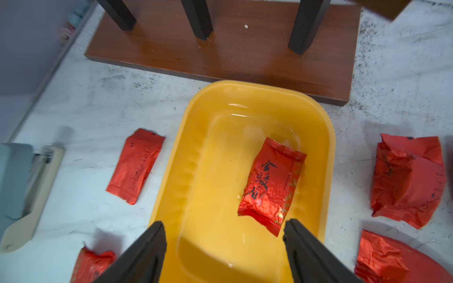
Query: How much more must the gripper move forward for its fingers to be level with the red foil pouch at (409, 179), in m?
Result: 0.069
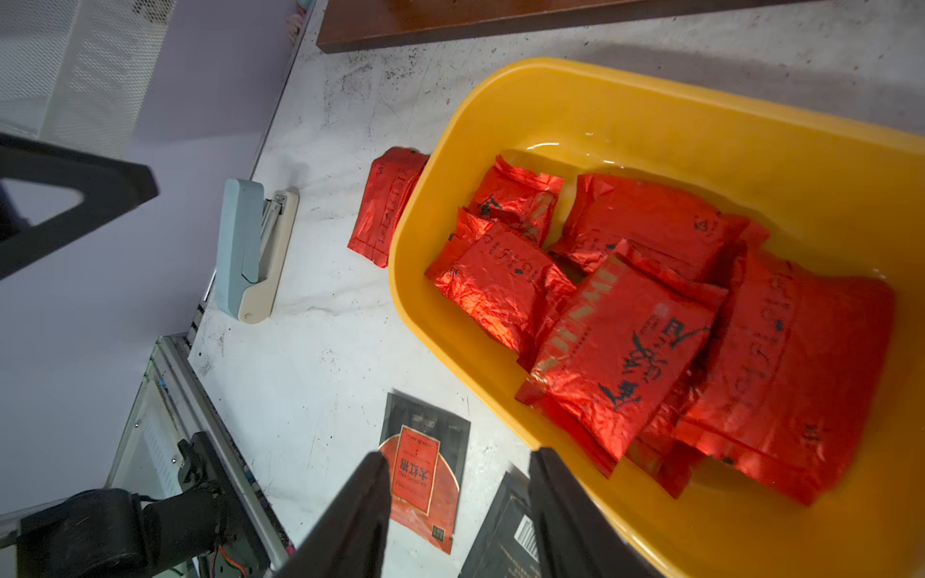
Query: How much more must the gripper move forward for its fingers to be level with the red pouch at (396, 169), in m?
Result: 0.244
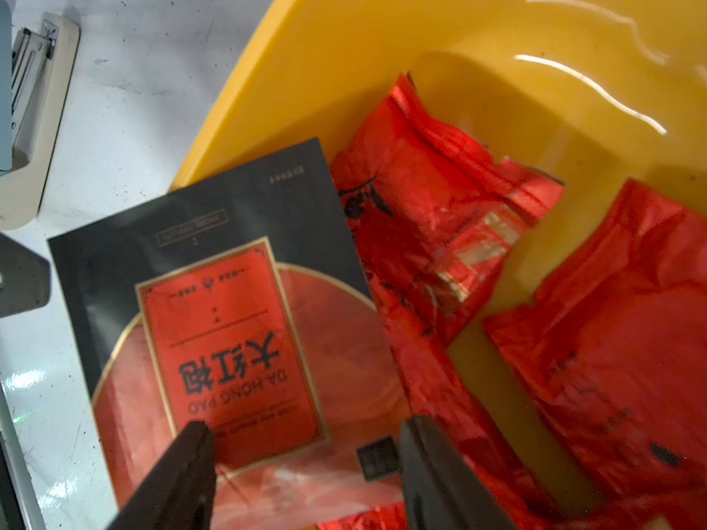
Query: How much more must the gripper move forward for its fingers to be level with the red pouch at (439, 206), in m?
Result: 0.034
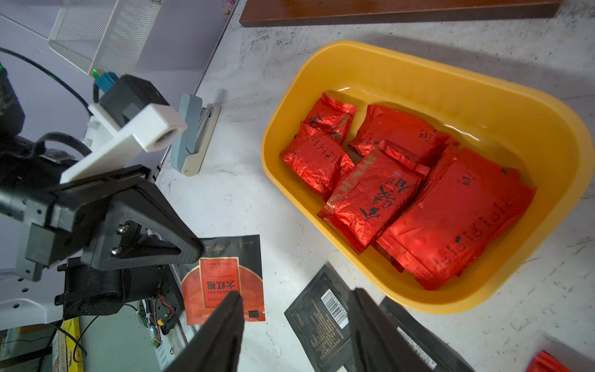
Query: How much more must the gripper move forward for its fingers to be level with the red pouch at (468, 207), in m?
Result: 0.071
